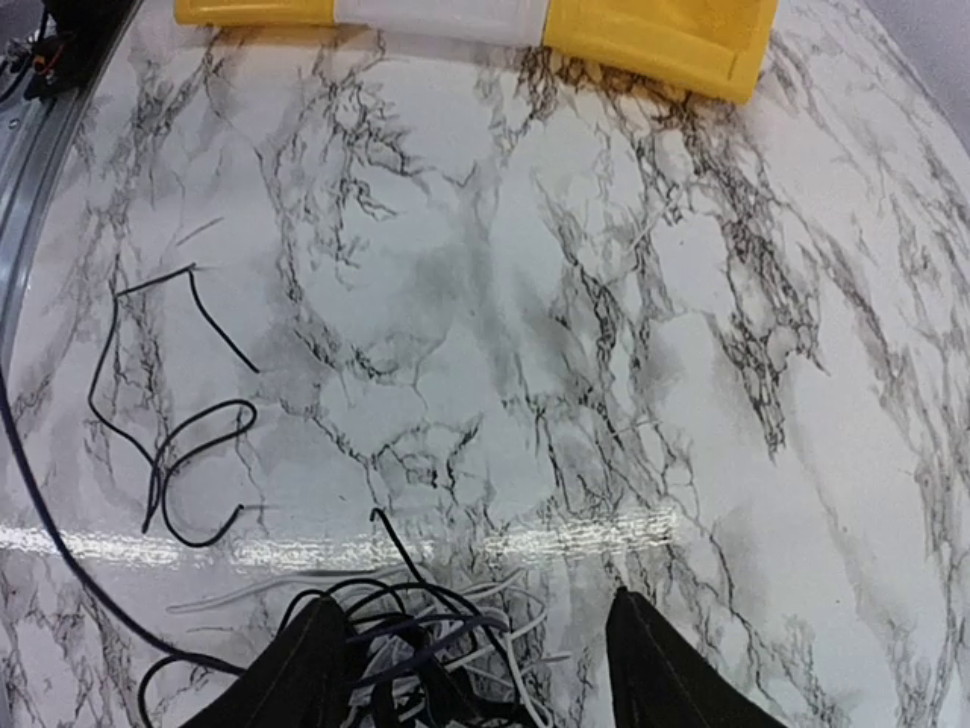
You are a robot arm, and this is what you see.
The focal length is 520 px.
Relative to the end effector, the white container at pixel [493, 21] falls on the right.
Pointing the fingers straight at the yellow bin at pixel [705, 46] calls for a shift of 0.13m right and 0.14m up.
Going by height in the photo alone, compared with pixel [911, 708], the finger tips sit higher.
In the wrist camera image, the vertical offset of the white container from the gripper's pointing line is 0.15m up.
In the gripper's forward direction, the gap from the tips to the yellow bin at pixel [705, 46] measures 0.22m.
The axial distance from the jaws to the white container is 0.24m.
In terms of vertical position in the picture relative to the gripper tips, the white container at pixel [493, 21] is further up.
